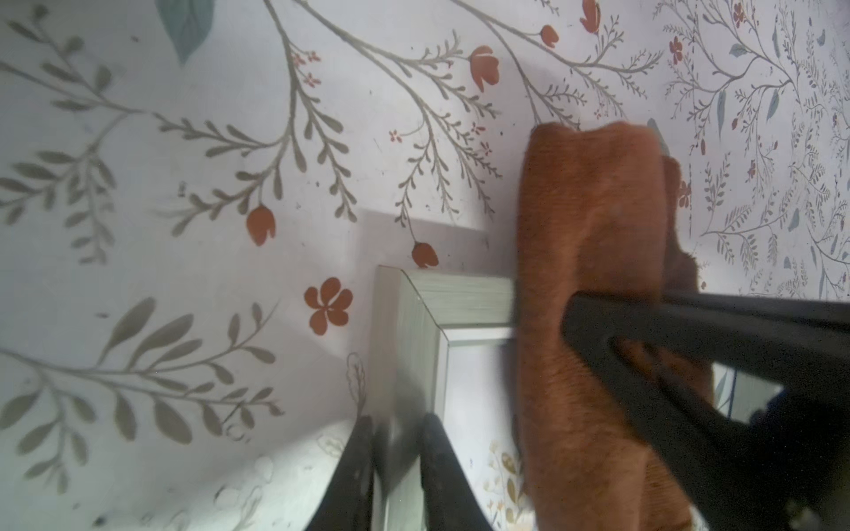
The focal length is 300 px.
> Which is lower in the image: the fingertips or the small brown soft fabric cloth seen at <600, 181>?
the fingertips
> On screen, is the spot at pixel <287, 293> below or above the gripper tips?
above
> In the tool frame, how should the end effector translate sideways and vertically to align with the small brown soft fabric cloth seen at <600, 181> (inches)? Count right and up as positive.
[2.6, 2.6]
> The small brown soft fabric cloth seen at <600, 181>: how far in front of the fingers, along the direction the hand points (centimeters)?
3.7
